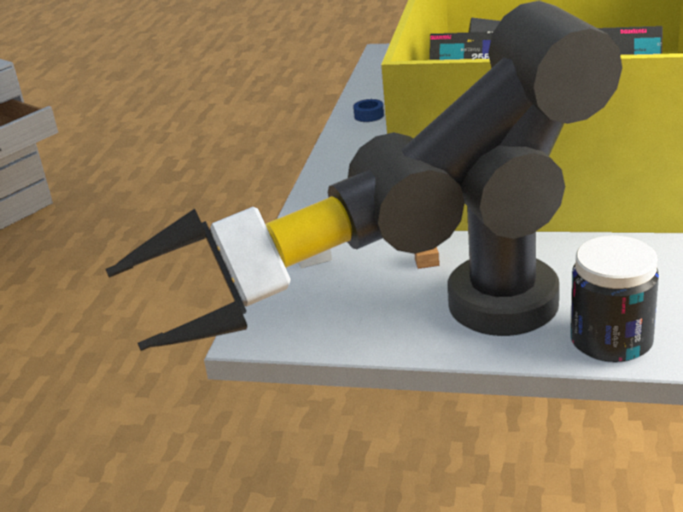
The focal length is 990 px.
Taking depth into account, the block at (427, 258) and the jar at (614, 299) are 0.275 m apart.
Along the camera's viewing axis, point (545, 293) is 1.038 m out.
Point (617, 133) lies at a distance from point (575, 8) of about 0.594 m.
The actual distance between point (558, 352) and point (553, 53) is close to 0.303 m.
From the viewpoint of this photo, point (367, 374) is 1.026 m away.
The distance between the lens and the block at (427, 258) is 1.162 m.
